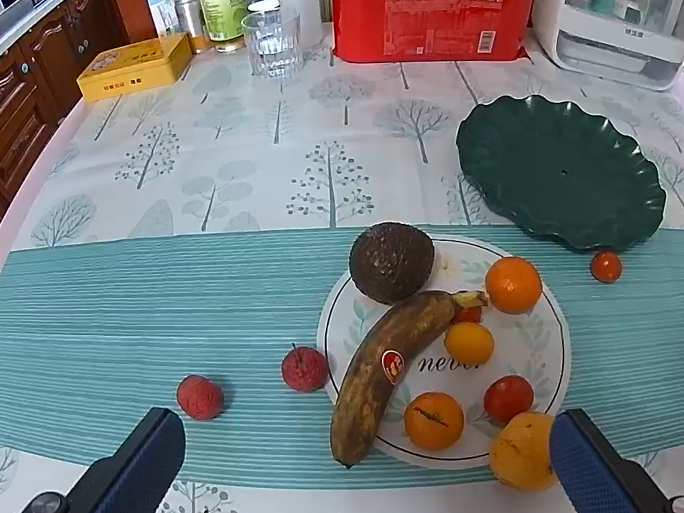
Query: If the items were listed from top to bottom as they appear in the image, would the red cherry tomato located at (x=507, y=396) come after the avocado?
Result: Yes.
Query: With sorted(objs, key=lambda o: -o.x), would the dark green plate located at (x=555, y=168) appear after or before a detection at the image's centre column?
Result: Before.
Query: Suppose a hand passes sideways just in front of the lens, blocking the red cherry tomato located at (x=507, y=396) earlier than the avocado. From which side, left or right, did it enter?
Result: Right.
